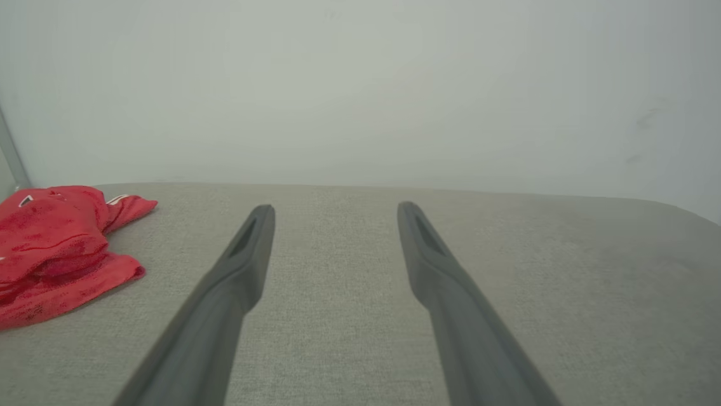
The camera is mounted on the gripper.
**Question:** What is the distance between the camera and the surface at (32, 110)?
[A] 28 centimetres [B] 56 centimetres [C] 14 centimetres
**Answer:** B

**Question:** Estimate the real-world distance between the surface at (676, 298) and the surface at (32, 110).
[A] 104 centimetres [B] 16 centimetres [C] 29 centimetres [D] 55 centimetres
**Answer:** A

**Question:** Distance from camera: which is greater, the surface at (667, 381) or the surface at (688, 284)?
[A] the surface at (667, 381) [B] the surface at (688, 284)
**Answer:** B

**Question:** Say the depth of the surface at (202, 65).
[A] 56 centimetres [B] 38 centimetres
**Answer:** A

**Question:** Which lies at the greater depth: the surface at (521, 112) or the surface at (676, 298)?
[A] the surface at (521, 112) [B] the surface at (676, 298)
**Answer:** A

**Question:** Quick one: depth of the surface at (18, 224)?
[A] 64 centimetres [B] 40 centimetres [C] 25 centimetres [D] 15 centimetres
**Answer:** C

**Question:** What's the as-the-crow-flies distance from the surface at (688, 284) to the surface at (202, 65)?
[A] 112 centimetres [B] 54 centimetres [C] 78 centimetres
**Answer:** C

